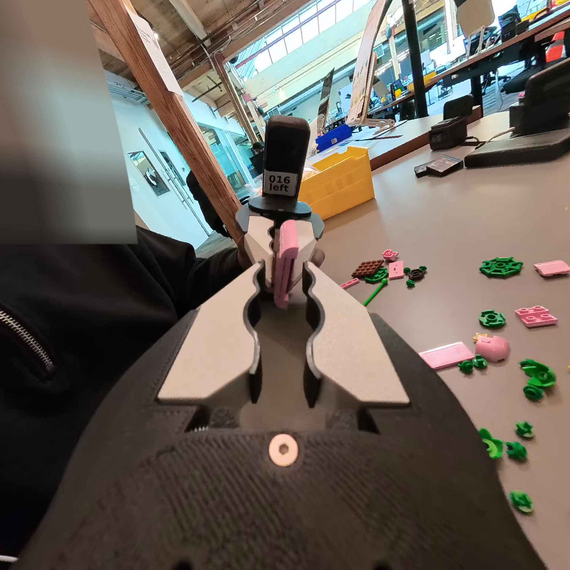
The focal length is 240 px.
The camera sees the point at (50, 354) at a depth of 21 centimetres.
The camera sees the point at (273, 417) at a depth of 21 centimetres.
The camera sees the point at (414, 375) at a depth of 7 centimetres.
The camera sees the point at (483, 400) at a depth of 15 centimetres.
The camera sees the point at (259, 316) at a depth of 11 centimetres.
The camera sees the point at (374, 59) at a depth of 94 centimetres.
